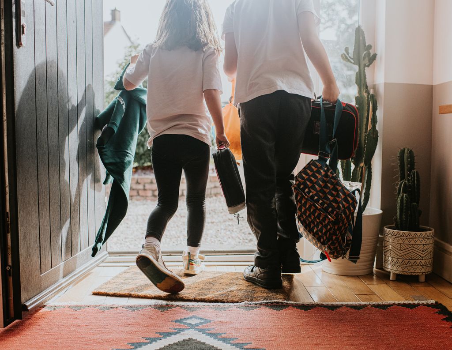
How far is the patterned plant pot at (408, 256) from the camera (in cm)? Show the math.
Edge pixels: (420, 226), (420, 281)
Physical size ≈ 26.9 cm
Size in the image = 281 - 226 = 55 px
Focal length ≈ 400 px
Distance = focal length × physical size / size in the image = 400 × 26.9 / 55 = 195.6 cm
